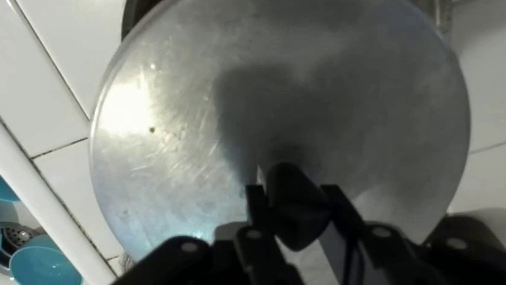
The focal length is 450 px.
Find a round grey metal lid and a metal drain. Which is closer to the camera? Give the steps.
Round grey metal lid: at (286, 64), depth ≈ 15.7 cm
Metal drain: at (17, 234), depth ≈ 62.2 cm
Compare the depths: 15.7 < 62.2
Closer to the camera: round grey metal lid
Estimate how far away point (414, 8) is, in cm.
15.0
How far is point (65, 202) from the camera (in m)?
0.350
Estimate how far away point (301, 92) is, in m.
0.162
